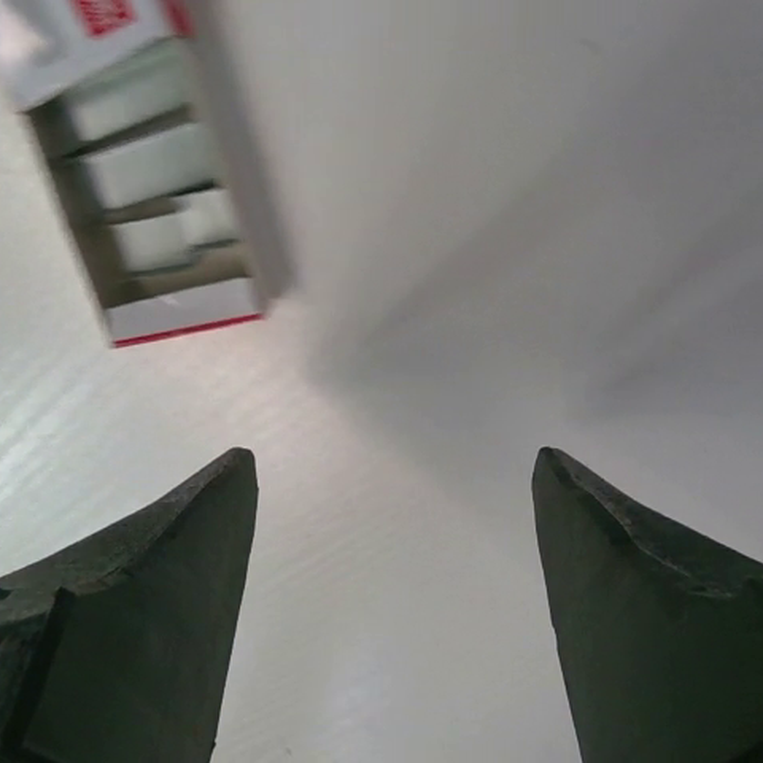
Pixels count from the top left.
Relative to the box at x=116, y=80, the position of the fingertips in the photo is lower.
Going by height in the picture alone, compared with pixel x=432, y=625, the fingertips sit higher.
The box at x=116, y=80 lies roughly 10.0 centimetres from the fingertips.
